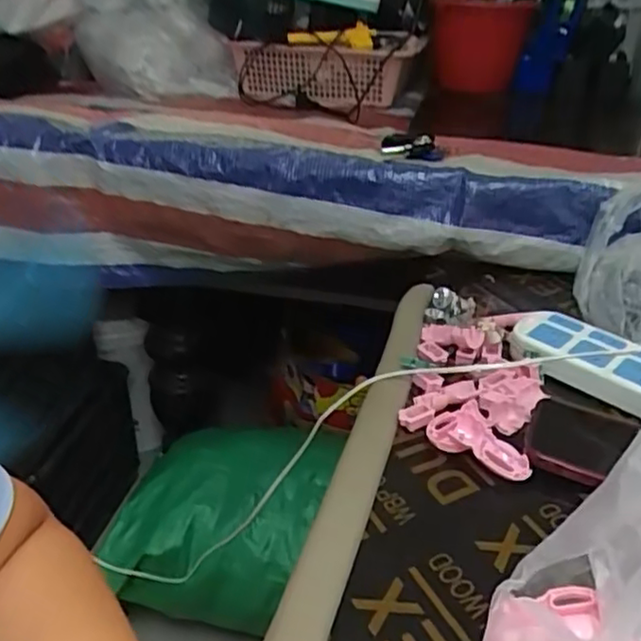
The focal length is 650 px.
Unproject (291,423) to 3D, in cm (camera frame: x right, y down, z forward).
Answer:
(-5.4, 19.3, 121.9)

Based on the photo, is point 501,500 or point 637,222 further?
point 637,222

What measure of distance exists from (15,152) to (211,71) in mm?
412

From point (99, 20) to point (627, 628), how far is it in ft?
3.87

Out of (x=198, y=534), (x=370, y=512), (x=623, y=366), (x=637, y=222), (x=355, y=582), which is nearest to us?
(x=355, y=582)

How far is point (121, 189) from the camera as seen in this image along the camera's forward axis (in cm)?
84.0

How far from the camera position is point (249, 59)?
1.09 m

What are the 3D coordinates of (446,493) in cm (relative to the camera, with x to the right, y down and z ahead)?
(9.5, 13.1, 48.9)

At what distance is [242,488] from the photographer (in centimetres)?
107.8

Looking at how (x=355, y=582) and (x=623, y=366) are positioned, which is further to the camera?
(x=623, y=366)

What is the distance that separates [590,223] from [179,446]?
0.81 meters

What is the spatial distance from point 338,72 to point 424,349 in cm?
60.8

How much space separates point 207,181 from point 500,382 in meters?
0.44

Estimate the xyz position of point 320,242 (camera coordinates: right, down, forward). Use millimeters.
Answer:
(-1, -97, 805)

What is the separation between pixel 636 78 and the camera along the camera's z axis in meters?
1.13

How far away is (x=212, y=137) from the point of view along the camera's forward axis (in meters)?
0.82

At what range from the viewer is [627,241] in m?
0.66

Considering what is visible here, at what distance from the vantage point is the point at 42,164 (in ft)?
2.77

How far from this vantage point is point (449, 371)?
1.892 feet

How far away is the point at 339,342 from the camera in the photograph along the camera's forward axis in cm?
129.3

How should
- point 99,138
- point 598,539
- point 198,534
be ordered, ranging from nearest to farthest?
point 598,539 → point 99,138 → point 198,534

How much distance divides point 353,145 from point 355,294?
277 mm

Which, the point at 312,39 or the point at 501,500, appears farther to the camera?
the point at 312,39
